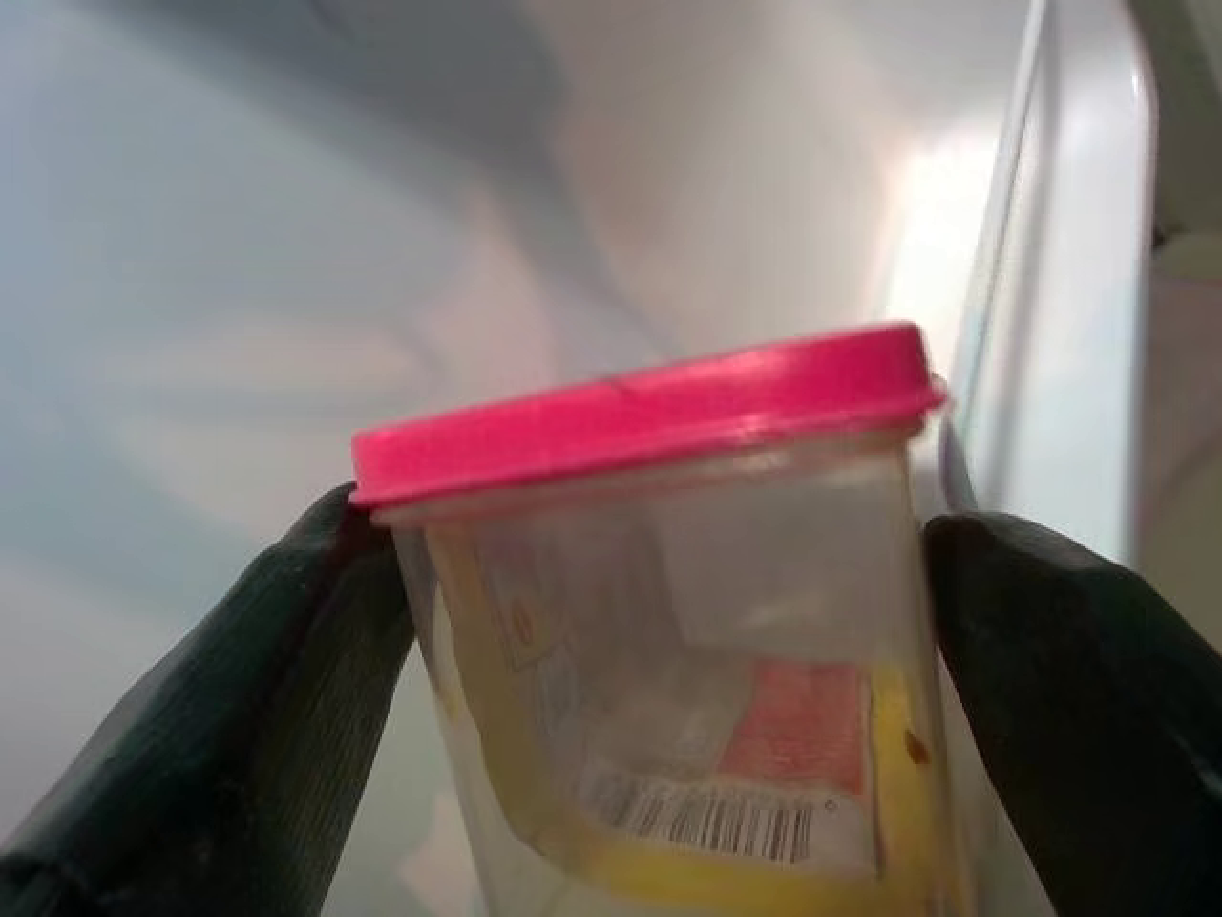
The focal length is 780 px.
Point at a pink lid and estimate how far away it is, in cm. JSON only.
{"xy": [863, 381], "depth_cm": 6.7}
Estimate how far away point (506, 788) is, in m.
0.096
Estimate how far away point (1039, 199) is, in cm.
17.6
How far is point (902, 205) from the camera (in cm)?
19.9
